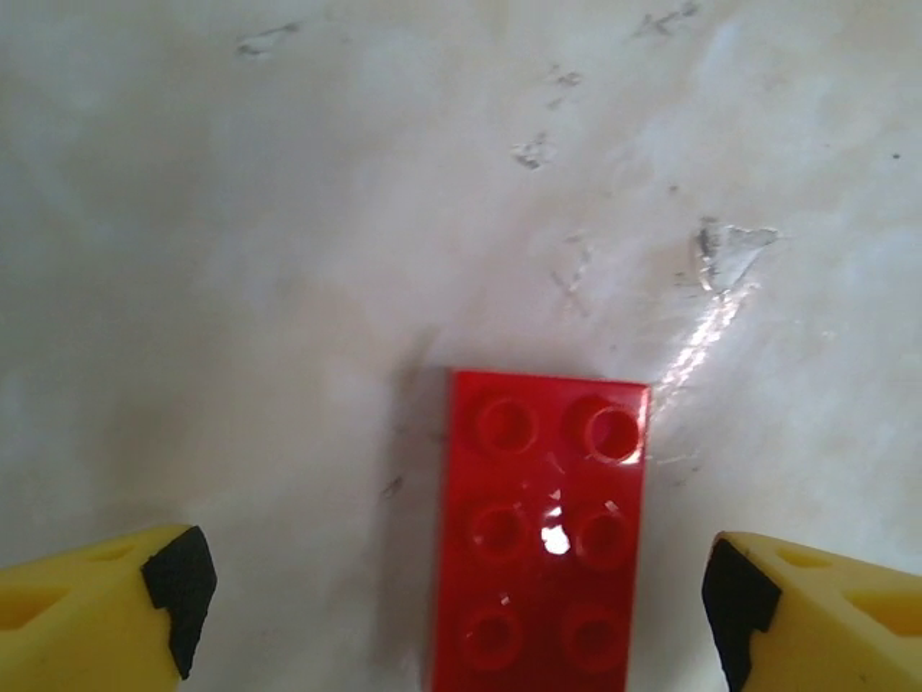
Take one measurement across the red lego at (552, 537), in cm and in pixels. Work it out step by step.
Real span ≈ 3.1 cm
Opposite edges: (442, 530), (637, 544)
Span in the image = √((637 − 442)² + (544 − 530)²) = 196 px
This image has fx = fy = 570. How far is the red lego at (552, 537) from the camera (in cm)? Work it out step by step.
Distance from the camera = focal length × real span / span in the image = 570 × 3.1 / 196 = 9.0 cm
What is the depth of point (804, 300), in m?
0.11
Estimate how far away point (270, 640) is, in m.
0.10
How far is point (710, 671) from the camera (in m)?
0.11
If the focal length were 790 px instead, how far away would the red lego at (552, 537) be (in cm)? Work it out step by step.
Distance from the camera = focal length × real span / span in the image = 790 × 3.1 / 196 = 12.5 cm
